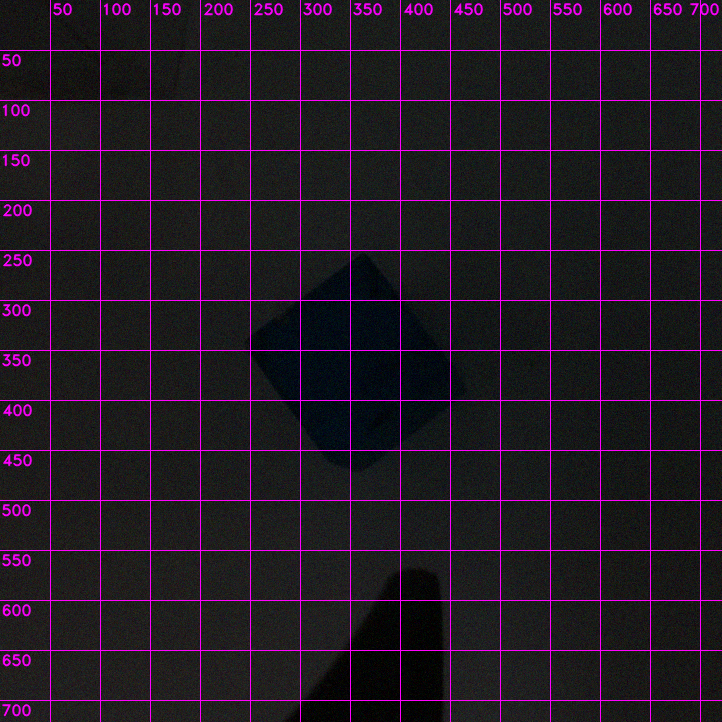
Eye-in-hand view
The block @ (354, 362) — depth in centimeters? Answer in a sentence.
I'd estimate 28.8 centimeters.
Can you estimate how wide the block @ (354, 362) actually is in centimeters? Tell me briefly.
Best guess: 4.8 centimeters.
